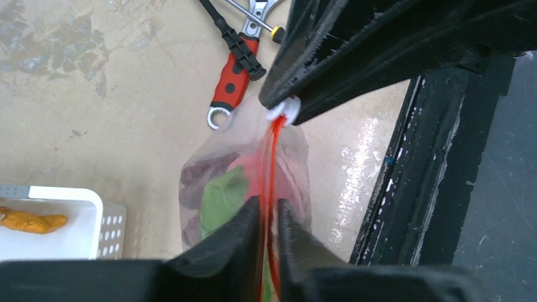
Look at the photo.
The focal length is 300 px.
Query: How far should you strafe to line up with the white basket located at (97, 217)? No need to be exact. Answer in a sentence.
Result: I need to move sideways to line up with the white basket located at (97, 217), and the move is 16 centimeters to the left.
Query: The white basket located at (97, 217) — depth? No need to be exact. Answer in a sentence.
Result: The range from the camera to the white basket located at (97, 217) is 27 centimeters.
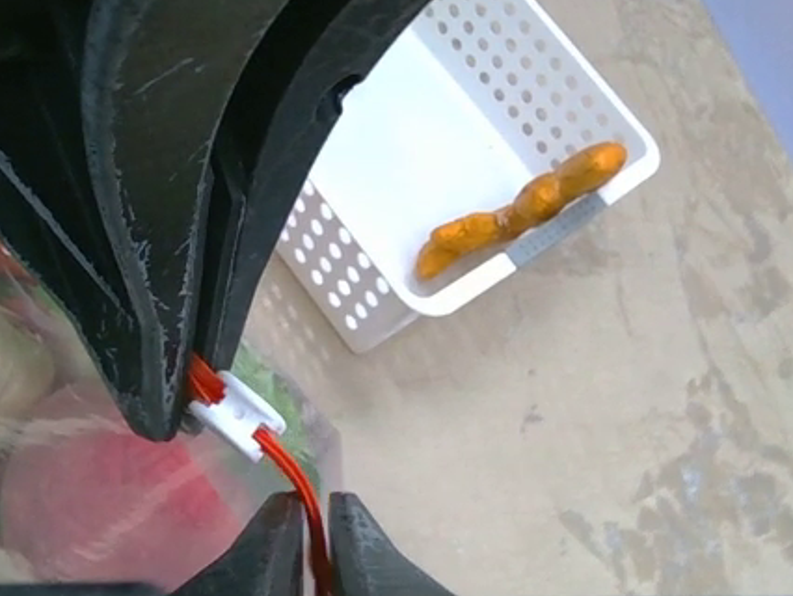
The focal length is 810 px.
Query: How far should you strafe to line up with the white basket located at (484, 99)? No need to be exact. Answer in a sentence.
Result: I need to move sideways to line up with the white basket located at (484, 99), and the move is 11 centimeters to the right.
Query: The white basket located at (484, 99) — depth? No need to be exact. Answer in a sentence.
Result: The range from the camera to the white basket located at (484, 99) is 54 centimeters.
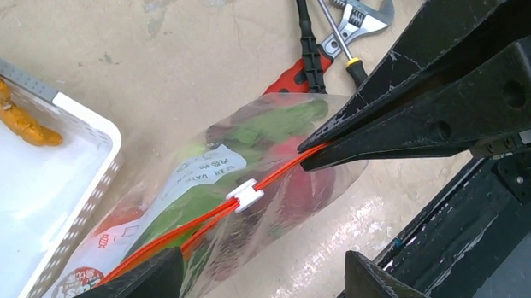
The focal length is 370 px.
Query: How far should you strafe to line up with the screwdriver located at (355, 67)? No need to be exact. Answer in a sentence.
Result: I need to move sideways to line up with the screwdriver located at (355, 67), and the move is 10 centimeters to the right.
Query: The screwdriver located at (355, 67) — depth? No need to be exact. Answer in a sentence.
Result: The range from the camera to the screwdriver located at (355, 67) is 44 centimeters.
